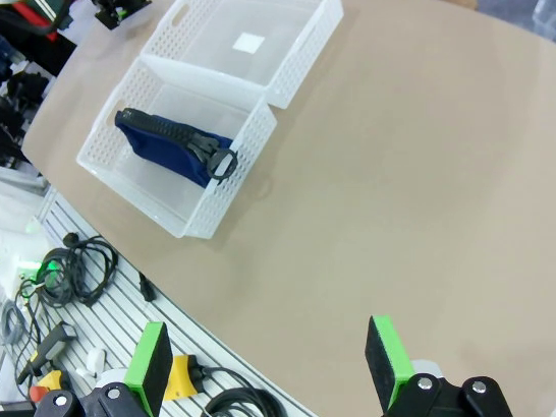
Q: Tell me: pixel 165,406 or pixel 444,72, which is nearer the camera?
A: pixel 444,72
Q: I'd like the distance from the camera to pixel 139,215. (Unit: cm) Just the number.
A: 57.5
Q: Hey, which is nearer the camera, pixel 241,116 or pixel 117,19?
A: pixel 241,116
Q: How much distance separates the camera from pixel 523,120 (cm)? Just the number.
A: 38.8
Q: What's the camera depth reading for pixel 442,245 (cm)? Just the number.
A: 39.4
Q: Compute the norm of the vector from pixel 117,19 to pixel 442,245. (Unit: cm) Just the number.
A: 75.1
